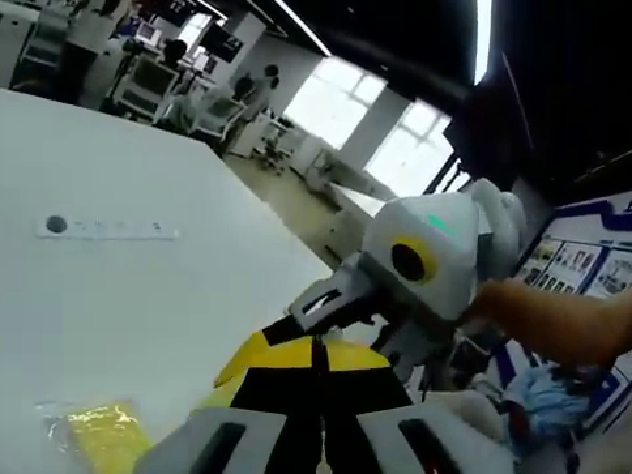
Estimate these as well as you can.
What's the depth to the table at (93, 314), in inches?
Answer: about 10.2 in
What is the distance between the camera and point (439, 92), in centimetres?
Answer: about 370.9 cm
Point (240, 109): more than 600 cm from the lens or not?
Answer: no
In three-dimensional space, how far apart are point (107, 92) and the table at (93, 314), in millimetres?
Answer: about 3083 mm
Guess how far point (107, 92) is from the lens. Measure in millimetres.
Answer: about 2021 mm
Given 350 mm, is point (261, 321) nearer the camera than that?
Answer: no
